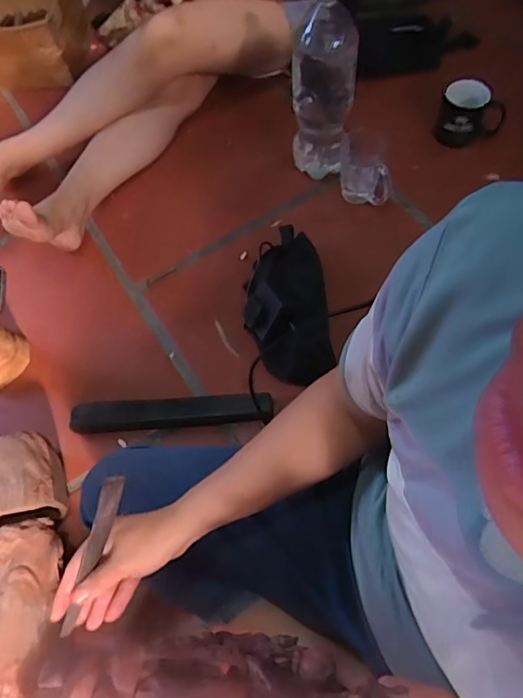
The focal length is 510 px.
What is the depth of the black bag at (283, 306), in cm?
82.2
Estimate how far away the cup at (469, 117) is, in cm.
95.3
